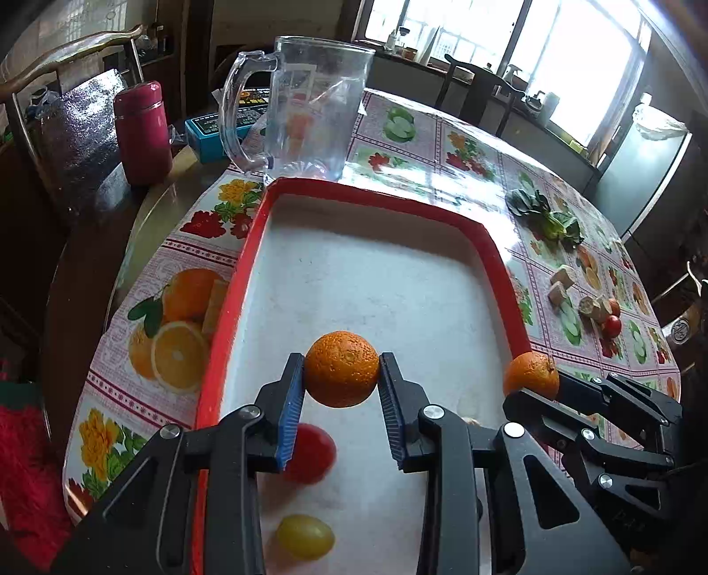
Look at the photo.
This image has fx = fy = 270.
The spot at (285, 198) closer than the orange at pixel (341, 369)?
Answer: No
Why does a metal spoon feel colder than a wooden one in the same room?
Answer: Metal conducts heat away from your hand faster than wood does.
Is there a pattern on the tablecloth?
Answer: Yes, fruit and flowers
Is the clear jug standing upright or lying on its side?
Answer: Standing upright
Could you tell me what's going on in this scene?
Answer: A black gripper is holding a small orange fruit over a white tray with a red rim, which has a red and a green item in it. The tray sits on a table with a fruit-and-flower patterned cloth, along with a clear jug and some vegetables. Bright light comes in through windows at the back.
